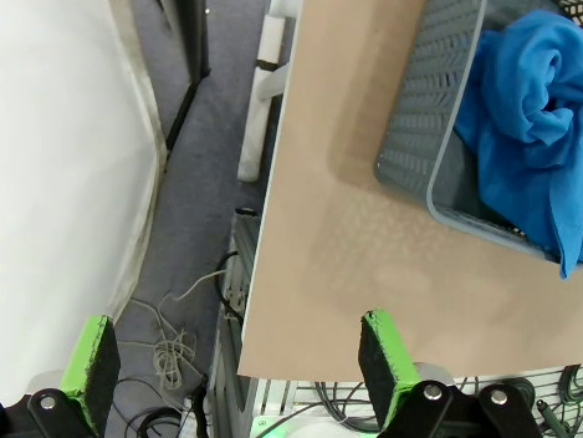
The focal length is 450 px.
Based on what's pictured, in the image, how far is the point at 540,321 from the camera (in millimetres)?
545

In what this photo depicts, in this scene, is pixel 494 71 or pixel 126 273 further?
pixel 126 273

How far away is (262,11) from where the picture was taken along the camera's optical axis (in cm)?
120.2

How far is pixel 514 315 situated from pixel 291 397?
34.4 cm

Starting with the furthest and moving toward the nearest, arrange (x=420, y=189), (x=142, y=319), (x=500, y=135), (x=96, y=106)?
1. (x=142, y=319)
2. (x=96, y=106)
3. (x=500, y=135)
4. (x=420, y=189)

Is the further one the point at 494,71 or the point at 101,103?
the point at 101,103

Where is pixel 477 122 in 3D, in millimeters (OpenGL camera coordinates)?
(192, 96, -429)

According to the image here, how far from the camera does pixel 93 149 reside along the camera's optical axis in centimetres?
66.6

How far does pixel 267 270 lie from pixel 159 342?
3.486ft

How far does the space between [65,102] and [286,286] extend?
1.318ft

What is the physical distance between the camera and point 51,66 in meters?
0.53

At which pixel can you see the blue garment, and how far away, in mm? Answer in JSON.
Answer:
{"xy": [552, 133], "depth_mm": 350}

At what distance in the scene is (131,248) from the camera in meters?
1.21

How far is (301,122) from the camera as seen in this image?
1.358 ft

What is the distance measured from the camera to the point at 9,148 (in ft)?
1.32

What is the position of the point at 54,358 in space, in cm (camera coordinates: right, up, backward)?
(-35.0, -21.3, -58.5)

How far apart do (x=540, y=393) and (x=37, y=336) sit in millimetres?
922

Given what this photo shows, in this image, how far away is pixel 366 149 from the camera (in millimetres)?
433
